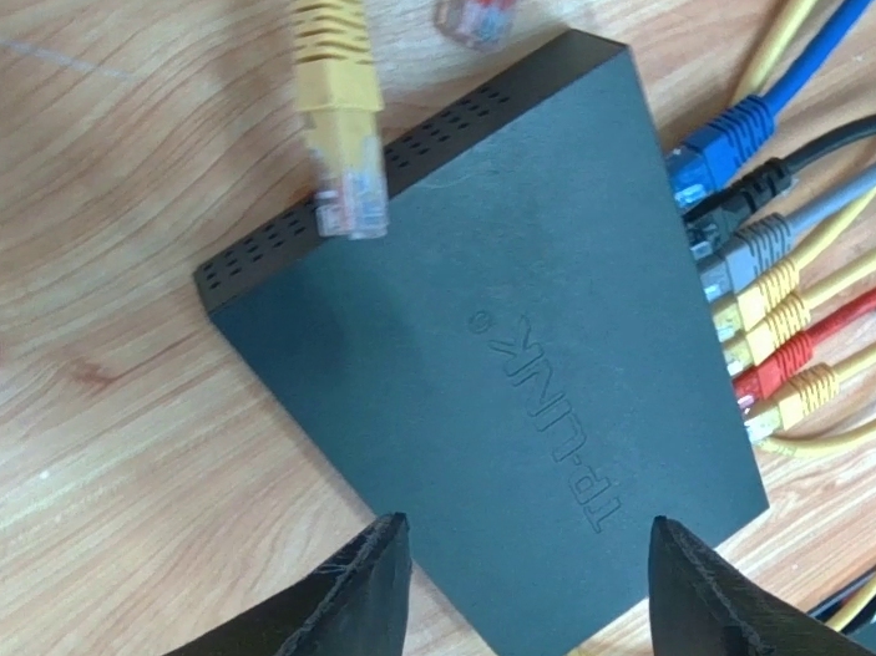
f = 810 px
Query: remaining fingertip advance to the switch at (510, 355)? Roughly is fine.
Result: Around 5 cm forward.
